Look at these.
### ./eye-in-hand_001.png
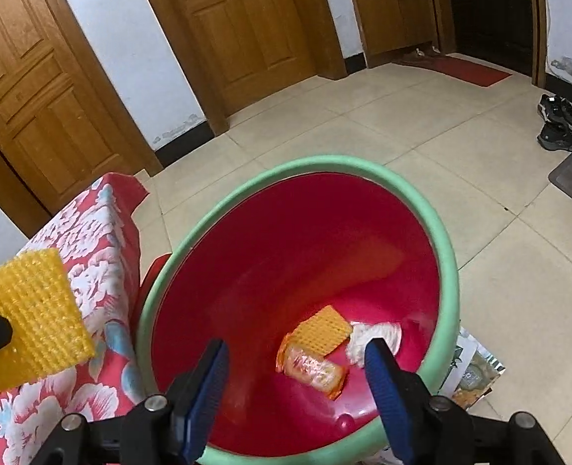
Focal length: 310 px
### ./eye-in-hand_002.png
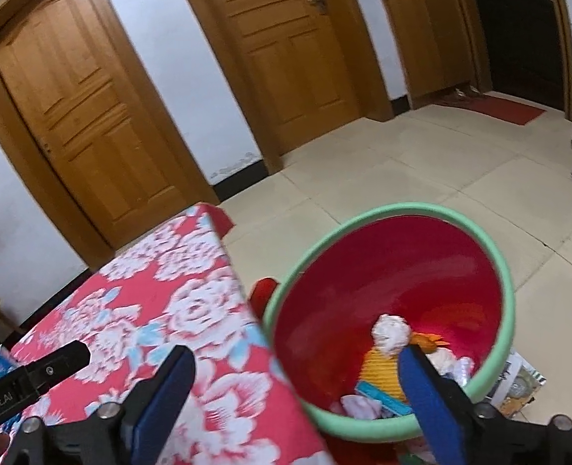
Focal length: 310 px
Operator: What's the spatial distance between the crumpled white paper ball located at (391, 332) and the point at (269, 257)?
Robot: Going straight from the crumpled white paper ball located at (391, 332) to the point at (269, 257) covers 2.9 feet.
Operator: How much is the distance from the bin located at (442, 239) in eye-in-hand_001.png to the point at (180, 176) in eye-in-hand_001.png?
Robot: The Euclidean distance from the bin located at (442, 239) in eye-in-hand_001.png to the point at (180, 176) in eye-in-hand_001.png measures 5.1 feet.
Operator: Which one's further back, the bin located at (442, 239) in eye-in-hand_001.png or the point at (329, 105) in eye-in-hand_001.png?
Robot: Out of the bin located at (442, 239) in eye-in-hand_001.png and the point at (329, 105) in eye-in-hand_001.png, the one further from the camera is the point at (329, 105) in eye-in-hand_001.png.
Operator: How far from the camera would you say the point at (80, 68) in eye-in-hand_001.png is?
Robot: Looking through the camera, the point at (80, 68) in eye-in-hand_001.png is about 4.1 feet away.
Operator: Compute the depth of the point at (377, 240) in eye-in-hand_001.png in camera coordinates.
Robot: The camera depth at the point at (377, 240) in eye-in-hand_001.png is 0.9 feet.
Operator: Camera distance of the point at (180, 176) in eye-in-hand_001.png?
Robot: Relative to the camera, the point at (180, 176) in eye-in-hand_001.png sits at a depth of 5.1 feet.
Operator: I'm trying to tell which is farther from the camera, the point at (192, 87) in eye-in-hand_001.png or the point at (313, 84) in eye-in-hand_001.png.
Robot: Between the point at (192, 87) in eye-in-hand_001.png and the point at (313, 84) in eye-in-hand_001.png, the one lying at greater depth is the point at (313, 84) in eye-in-hand_001.png.
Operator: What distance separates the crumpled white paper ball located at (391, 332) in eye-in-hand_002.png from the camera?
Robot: In camera coordinates, the crumpled white paper ball located at (391, 332) in eye-in-hand_002.png has a depth of 1.3 feet.
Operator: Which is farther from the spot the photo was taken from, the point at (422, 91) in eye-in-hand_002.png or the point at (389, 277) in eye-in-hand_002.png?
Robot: Ranking the point at (422, 91) in eye-in-hand_002.png and the point at (389, 277) in eye-in-hand_002.png by depth, the farther comes out as the point at (422, 91) in eye-in-hand_002.png.
